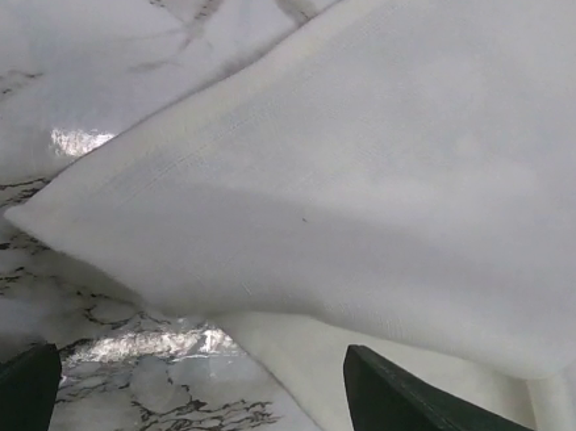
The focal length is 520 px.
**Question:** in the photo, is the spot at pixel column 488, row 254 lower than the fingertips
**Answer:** no

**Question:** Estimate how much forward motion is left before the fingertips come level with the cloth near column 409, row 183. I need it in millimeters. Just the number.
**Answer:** 83

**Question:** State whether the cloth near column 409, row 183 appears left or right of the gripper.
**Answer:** right

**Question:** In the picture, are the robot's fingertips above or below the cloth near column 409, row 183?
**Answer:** below

